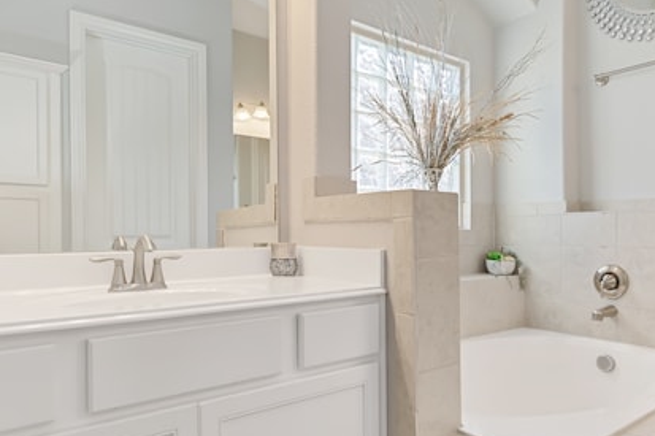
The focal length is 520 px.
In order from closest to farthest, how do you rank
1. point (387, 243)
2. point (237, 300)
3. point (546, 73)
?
point (237, 300) < point (387, 243) < point (546, 73)

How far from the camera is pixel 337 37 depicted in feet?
6.05

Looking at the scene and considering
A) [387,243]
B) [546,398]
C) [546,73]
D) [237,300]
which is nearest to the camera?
[237,300]

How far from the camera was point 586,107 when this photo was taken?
106 inches

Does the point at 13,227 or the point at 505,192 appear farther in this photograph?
the point at 505,192

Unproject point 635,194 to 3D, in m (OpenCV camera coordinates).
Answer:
(1.52, -0.12, 2.47)

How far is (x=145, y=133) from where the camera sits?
5.50 feet

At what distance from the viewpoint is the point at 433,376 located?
4.49 ft

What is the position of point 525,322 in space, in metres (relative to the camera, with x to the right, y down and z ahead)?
(1.07, 0.57, 2.71)

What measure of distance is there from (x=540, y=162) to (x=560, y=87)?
39 cm

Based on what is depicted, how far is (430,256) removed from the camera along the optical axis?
4.51 feet

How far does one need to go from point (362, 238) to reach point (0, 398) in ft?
3.07

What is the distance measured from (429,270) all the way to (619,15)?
2017mm

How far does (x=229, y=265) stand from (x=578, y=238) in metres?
1.73

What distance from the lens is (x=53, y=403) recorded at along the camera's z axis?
948mm

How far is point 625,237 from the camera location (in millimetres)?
2322

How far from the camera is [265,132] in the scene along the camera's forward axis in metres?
1.92

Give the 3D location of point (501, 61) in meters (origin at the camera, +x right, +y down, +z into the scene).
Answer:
(1.00, -0.89, 2.96)

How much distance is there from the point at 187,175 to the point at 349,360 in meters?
0.83

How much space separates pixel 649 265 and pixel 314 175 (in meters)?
1.60

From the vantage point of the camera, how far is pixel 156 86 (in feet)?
5.60

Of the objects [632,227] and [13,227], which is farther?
[632,227]

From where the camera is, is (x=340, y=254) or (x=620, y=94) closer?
(x=340, y=254)
